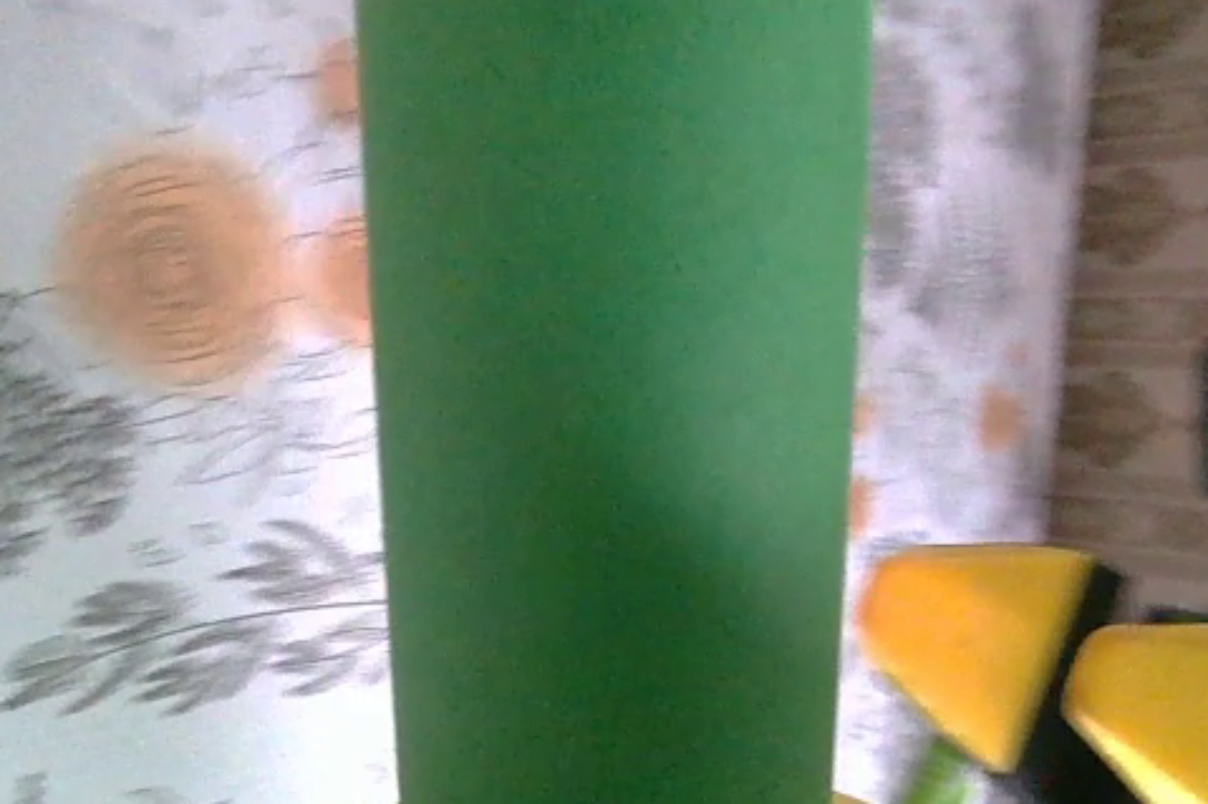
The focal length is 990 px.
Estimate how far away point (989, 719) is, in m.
0.23
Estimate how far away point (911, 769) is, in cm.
49.5
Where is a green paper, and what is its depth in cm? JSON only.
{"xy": [616, 56], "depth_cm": 4.3}
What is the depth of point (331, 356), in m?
0.20
